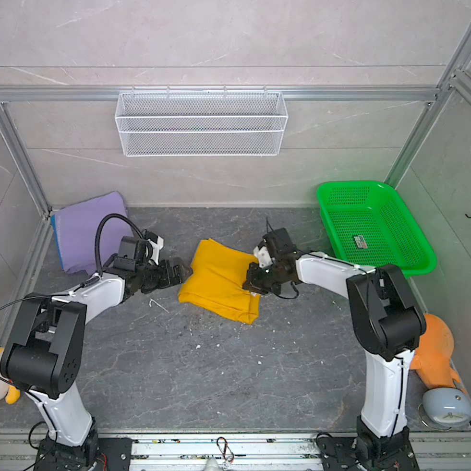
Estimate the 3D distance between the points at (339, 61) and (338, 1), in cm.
13.7
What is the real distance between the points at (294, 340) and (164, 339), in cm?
34.4
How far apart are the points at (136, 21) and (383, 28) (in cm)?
58.3
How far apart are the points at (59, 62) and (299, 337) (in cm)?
94.5
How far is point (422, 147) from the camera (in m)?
1.052
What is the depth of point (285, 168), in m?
1.142
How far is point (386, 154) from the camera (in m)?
1.104
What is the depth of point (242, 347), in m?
0.910
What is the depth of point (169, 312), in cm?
97.6
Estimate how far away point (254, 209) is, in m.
1.231
